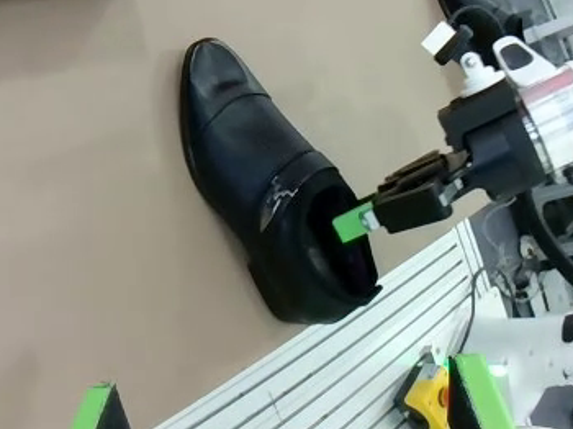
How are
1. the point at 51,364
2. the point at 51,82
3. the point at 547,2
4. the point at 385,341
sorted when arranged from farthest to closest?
1. the point at 547,2
2. the point at 385,341
3. the point at 51,82
4. the point at 51,364

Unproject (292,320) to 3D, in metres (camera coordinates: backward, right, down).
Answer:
(-0.532, 0.005, 0.095)

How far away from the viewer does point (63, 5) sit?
455 millimetres

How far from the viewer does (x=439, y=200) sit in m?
0.451

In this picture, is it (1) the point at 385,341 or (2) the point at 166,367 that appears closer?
(2) the point at 166,367

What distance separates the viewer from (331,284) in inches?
19.37

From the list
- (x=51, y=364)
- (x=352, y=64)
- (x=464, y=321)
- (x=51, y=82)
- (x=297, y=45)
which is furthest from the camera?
(x=464, y=321)

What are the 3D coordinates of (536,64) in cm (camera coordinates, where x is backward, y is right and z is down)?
(-45.0, 20.5, -12.3)

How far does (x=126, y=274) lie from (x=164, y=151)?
0.367 ft

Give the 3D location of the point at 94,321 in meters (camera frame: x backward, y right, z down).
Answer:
(-0.430, -0.146, 0.081)

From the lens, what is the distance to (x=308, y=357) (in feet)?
2.446

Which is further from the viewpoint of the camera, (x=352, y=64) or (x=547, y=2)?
(x=547, y=2)

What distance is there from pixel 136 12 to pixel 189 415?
0.419 m

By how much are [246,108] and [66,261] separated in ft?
0.661

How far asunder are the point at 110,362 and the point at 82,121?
190 mm

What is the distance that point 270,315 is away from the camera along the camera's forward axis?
0.542 m

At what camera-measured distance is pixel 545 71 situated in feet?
1.449

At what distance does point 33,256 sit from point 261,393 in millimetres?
369

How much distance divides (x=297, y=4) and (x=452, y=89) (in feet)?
0.993

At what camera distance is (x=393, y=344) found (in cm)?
85.4

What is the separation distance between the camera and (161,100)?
1.662 feet

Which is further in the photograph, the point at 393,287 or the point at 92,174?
the point at 393,287

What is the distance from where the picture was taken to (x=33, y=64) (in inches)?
16.96
